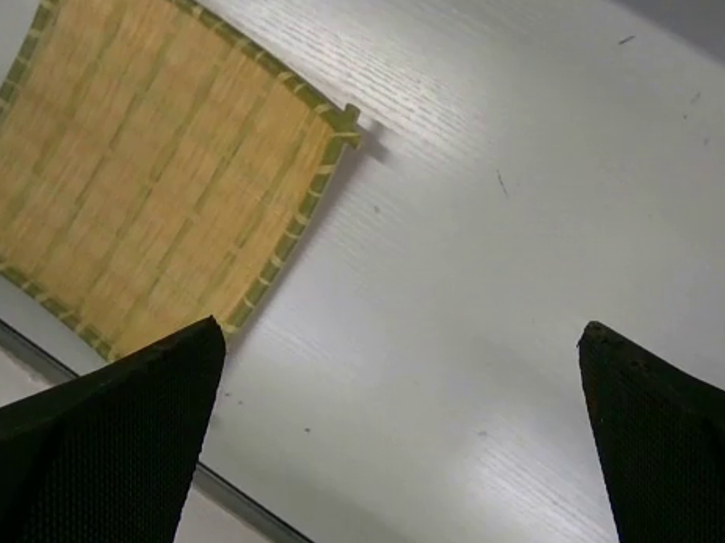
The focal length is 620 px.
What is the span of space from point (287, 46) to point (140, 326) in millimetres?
191

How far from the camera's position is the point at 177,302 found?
38.5 centimetres

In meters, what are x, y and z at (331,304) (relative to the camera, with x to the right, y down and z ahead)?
(-0.017, 0.019, 0.363)

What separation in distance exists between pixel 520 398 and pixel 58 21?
352mm

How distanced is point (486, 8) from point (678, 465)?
0.286 metres

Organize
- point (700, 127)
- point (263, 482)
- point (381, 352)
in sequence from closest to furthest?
point (700, 127)
point (381, 352)
point (263, 482)

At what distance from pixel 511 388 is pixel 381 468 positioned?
9.2 cm

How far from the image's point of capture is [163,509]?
0.399 feet

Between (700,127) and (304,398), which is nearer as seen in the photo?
(700,127)

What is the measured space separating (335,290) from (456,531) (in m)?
0.157

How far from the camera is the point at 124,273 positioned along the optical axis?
0.393 meters

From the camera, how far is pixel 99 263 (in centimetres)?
39.8

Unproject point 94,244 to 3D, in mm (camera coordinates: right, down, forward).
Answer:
(-165, -17, 397)

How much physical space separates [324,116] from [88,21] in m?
0.162

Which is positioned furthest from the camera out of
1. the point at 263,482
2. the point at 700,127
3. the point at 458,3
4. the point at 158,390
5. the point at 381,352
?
the point at 263,482

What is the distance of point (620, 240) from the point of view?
31.2 centimetres

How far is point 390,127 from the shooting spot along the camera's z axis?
1.116 ft

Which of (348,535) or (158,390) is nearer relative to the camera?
(158,390)

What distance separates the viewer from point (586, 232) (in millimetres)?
316

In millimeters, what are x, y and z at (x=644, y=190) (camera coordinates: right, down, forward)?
(147, -42, 306)

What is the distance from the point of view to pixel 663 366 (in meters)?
0.106

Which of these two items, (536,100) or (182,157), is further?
(182,157)

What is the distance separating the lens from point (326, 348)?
14.43 inches
